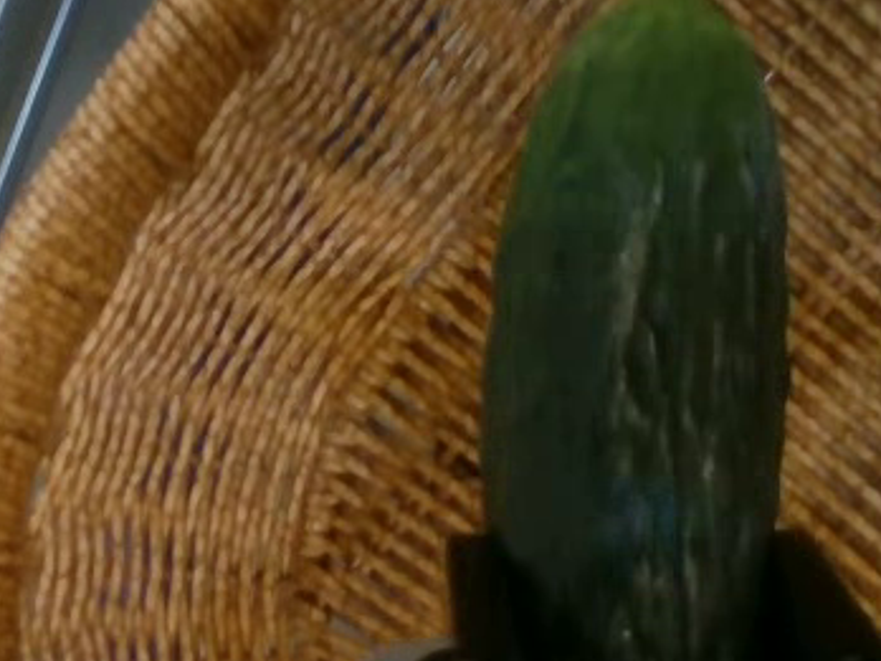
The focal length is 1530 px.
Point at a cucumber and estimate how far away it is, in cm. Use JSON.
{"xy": [644, 403], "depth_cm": 15.9}
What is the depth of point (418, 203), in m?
0.282
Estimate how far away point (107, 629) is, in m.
0.281
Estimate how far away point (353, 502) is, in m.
0.290
